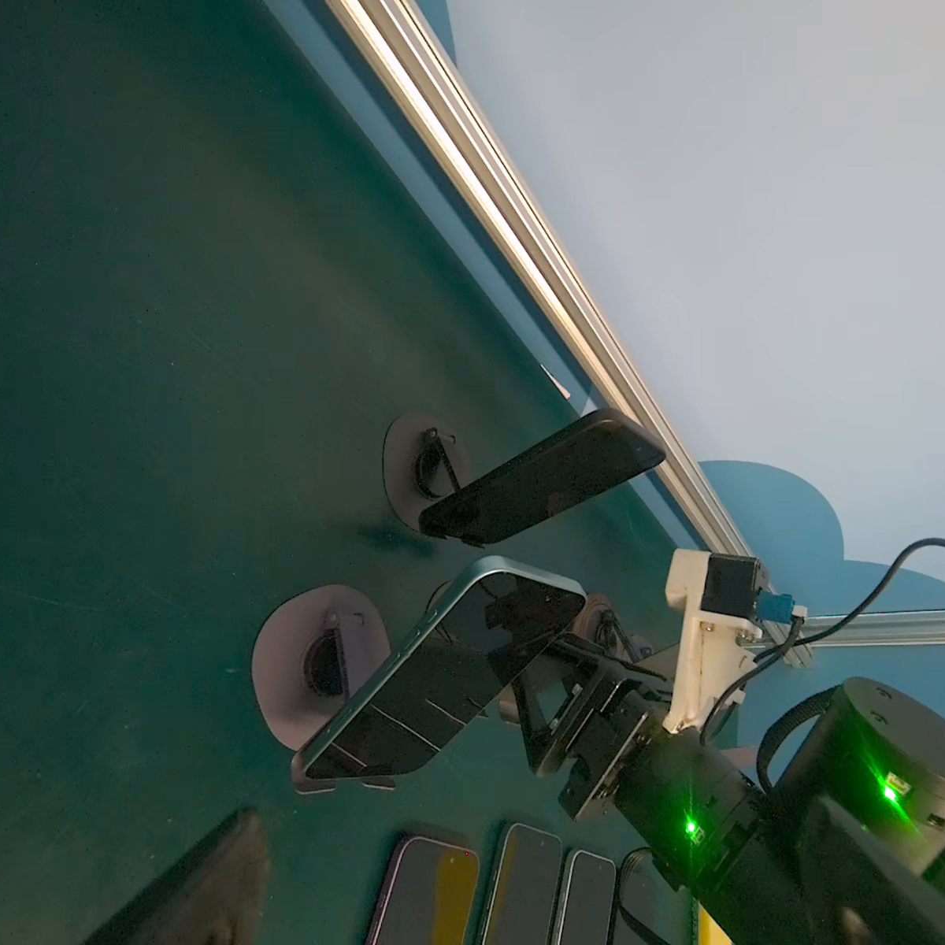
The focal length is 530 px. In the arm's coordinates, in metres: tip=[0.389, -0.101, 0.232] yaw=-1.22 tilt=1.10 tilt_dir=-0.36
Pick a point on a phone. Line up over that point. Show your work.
Phone: at (505, 608)
Going straight down, the gripper lands at: (116, 752)
Offset right in the picture ≈ 0.084 m
Offset up in the picture ≈ 0.051 m
Picture right, in the arm's axes = (cos(yaw), sin(yaw)) = (cos(-1.22), sin(-1.22)) = (0.344, -0.939)
Picture up, in the arm's axes = (-sin(yaw), cos(yaw)) = (0.939, 0.344)
Move = offset right * picture right + offset up * picture up = 0.084 * (0.344, -0.939) + 0.051 * (0.939, 0.344) = (0.077, -0.061) m
New position = tip + move = (0.389, -0.101) + (0.077, -0.061) = (0.466, -0.162) m
Length of the move = sqrt(0.077^2 + (-0.061)^2) = 0.098 m
Lined up to begin with (within 0.02 m)? 0.098 >= 0.02, so no
